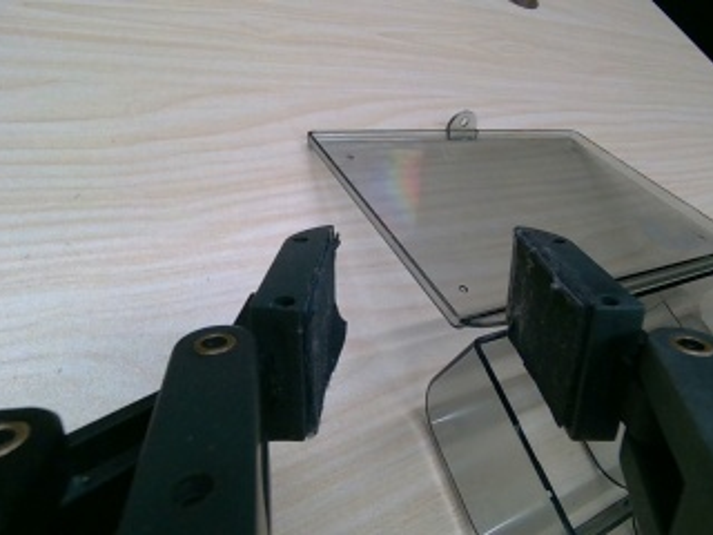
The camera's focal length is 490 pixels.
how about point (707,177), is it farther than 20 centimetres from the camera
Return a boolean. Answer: true
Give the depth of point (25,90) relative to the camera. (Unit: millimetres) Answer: about 191 millimetres
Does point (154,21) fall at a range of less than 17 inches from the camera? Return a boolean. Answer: true
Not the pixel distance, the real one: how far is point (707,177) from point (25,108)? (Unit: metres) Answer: about 0.410 metres
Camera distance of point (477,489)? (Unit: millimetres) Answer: about 144 millimetres
